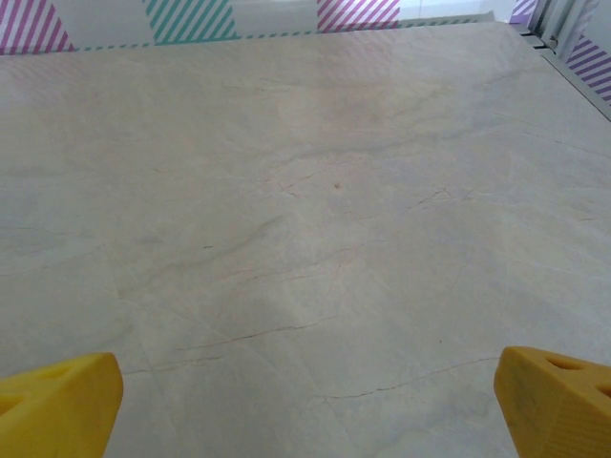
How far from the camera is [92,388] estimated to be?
83 mm

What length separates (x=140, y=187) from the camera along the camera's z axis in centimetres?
24.1

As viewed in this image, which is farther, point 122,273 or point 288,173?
point 288,173

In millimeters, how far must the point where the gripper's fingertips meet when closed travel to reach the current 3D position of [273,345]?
81

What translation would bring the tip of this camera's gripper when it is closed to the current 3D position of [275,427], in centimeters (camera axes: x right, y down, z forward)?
(-1.2, 4.4, 5.6)

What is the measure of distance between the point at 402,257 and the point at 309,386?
0.083 m

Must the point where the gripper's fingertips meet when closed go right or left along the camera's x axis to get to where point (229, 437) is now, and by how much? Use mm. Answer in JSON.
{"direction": "left", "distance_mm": 30}

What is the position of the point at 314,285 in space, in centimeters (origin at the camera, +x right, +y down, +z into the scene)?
(0.7, 2.8, 19.0)

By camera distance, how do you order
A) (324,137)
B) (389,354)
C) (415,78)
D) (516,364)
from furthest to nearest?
(415,78)
(324,137)
(389,354)
(516,364)

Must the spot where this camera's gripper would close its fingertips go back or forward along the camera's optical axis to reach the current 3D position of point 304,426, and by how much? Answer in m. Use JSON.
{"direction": "forward", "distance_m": 0.056}

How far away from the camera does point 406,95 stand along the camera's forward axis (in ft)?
0.990

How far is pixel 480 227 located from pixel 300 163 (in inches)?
4.64

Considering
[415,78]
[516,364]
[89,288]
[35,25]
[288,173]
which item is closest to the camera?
[516,364]

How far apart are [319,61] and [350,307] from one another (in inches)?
9.88

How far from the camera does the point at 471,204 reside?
0.223 meters

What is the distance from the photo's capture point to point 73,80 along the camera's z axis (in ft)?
1.104

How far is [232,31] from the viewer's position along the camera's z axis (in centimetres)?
40.0

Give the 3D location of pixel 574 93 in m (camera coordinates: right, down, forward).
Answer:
(0.218, -0.110, 0.296)

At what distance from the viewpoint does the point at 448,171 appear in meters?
0.242

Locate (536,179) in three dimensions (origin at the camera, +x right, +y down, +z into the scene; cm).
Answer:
(14.8, -3.2, 23.4)

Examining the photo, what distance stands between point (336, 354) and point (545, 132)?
8.82 inches

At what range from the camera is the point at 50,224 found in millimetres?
223

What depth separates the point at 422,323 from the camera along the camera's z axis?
0.175m

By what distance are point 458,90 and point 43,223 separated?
315 millimetres

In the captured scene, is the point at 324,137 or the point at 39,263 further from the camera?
the point at 324,137

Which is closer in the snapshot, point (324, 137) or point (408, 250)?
point (408, 250)

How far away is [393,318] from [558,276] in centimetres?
8.9
